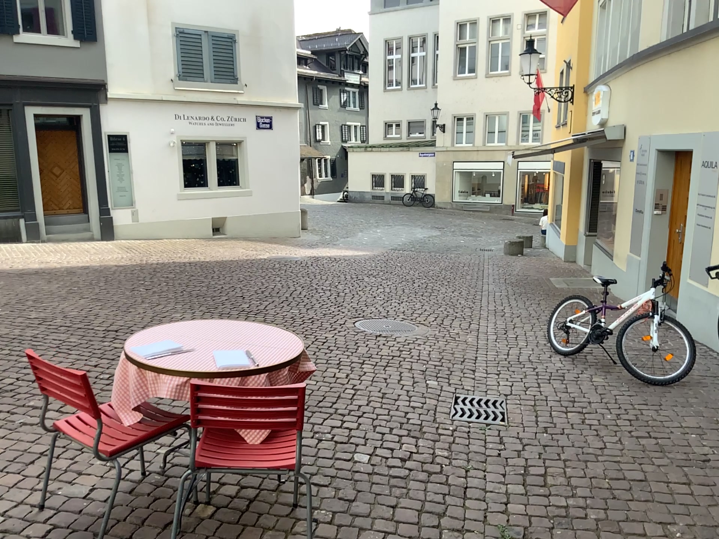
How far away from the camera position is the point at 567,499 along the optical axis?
295 cm

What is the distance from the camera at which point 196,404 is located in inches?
87.3

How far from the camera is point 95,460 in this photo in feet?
10.1

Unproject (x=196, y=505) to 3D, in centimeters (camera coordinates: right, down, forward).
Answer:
(-72, 107, 273)

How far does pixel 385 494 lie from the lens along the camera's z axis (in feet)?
9.73

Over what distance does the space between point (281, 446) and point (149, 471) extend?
1096mm

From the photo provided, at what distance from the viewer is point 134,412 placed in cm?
251

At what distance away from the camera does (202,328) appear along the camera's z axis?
9.75 feet

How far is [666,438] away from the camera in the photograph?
147 inches

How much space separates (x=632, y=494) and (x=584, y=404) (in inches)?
53.9

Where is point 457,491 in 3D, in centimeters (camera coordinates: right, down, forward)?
(53, 112, 303)

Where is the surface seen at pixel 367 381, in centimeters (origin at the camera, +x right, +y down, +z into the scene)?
(11, 89, 473)

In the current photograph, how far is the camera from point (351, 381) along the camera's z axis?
4.70 meters

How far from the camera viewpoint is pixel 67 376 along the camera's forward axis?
238 cm
